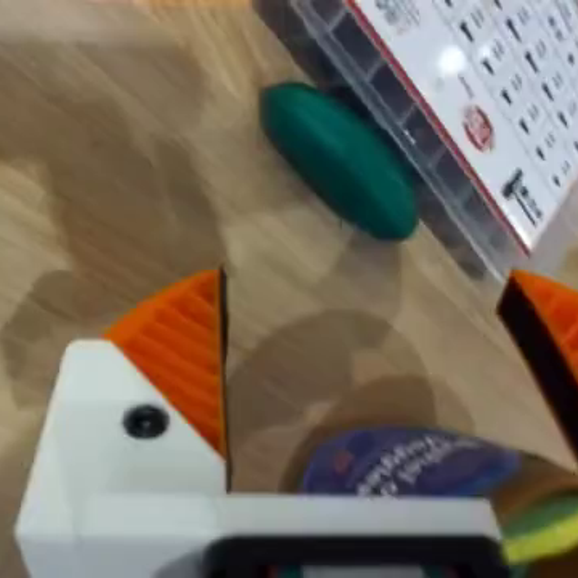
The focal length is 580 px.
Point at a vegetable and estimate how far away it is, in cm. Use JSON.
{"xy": [339, 159], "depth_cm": 24.0}
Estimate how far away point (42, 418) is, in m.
0.228
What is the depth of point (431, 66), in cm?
24.5
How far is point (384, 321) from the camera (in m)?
0.300
